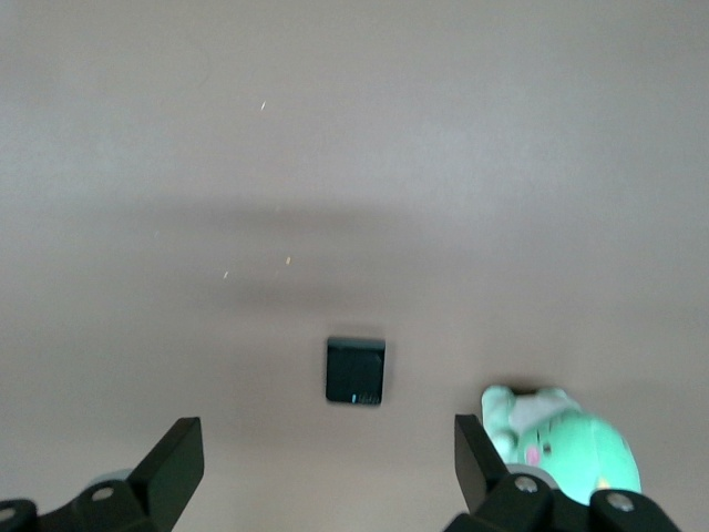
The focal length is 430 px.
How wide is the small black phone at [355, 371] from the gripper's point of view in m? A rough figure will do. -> 0.07
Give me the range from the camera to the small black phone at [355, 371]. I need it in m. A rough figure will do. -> 0.53
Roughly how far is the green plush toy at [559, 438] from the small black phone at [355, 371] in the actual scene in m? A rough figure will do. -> 0.24
